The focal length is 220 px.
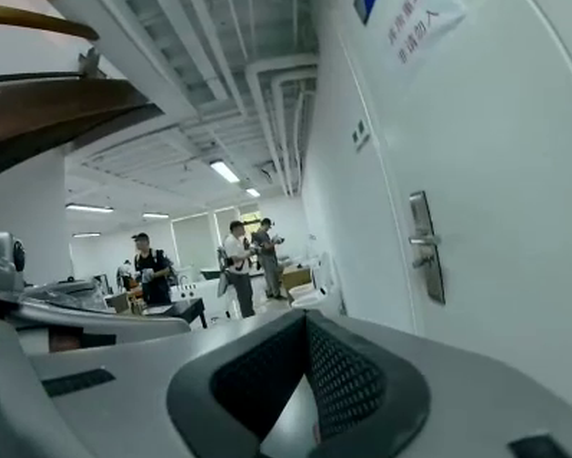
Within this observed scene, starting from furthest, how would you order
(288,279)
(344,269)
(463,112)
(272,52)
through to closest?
(288,279), (344,269), (272,52), (463,112)

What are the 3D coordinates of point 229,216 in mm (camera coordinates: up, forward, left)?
(254, 4421, 1172)

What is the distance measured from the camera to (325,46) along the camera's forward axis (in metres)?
0.954

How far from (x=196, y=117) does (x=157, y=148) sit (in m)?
1.085

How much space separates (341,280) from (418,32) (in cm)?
246.3

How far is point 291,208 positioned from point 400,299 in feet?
12.770

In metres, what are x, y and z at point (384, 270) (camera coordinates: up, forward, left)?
(-0.213, 0.997, -0.476)

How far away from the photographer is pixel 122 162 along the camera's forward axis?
2.617 metres

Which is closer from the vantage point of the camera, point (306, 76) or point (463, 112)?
point (463, 112)

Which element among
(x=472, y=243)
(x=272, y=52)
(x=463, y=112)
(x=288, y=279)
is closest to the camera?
(x=463, y=112)

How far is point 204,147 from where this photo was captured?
9.613ft

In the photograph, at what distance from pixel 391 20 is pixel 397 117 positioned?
0.272 metres

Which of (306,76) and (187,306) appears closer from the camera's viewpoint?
(306,76)

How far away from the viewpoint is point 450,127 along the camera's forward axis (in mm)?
345

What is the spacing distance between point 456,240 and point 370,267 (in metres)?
0.831

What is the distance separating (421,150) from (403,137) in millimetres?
92

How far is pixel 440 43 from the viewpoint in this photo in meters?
0.273

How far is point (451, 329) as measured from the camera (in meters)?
0.492

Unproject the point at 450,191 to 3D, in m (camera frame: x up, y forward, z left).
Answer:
(0.077, 0.407, -0.373)

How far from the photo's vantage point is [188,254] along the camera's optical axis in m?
4.435

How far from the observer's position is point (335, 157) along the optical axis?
1.421 metres

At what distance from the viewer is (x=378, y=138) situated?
680 millimetres
